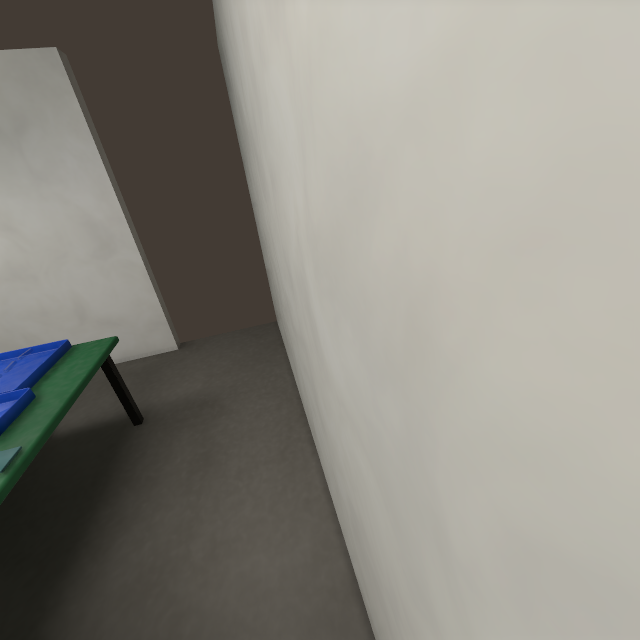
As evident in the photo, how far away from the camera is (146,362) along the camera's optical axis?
3.125 m

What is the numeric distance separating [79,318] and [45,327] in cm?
31.0

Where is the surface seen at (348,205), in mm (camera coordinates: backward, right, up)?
(-350, 34, 136)

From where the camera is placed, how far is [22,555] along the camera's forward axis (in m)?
1.527

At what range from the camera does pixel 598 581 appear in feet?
0.461

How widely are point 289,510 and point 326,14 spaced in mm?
1833

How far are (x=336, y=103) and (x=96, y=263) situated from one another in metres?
3.230

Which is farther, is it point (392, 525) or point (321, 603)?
point (321, 603)

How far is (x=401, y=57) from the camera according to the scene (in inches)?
7.64

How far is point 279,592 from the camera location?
125.8cm

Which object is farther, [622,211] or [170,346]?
[170,346]

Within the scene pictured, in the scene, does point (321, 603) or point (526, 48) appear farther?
point (321, 603)

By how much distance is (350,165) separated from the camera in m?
0.317

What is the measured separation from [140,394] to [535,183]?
311.6 centimetres

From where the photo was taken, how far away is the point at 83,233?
103.45 inches

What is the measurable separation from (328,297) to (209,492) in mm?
1683

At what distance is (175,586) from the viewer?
4.344 ft

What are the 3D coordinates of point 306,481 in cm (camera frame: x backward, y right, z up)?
(-169.5, -7.8, -92.9)

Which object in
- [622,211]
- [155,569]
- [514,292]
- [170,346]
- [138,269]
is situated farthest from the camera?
[170,346]

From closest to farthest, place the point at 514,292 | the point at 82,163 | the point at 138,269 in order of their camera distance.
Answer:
the point at 514,292 < the point at 82,163 < the point at 138,269

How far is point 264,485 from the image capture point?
170.5 cm

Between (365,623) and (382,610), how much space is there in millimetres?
533

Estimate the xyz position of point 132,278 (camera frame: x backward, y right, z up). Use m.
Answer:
(-2.879, -1.833, 0.406)
